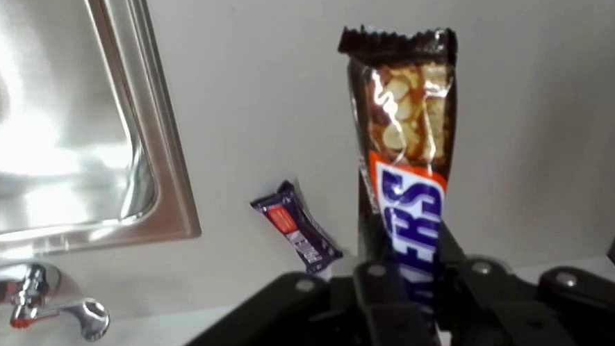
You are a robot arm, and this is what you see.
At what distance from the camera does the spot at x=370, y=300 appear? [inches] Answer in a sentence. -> Seen from the camera, the spot at x=370, y=300 lies at a depth of 4.5 in.
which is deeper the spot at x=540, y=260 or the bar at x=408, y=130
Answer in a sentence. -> Ranking the spot at x=540, y=260 and the bar at x=408, y=130 by depth, the farther comes out as the spot at x=540, y=260.
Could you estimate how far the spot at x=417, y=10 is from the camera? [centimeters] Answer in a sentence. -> The spot at x=417, y=10 appears at a camera distance of 43.8 cm.
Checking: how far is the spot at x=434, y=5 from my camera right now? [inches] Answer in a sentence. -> The spot at x=434, y=5 appears at a camera distance of 17.2 in.
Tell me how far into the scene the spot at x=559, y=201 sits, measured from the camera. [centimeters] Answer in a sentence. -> The z-distance from the camera to the spot at x=559, y=201 is 58.7 cm.
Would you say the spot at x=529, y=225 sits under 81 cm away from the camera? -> Yes
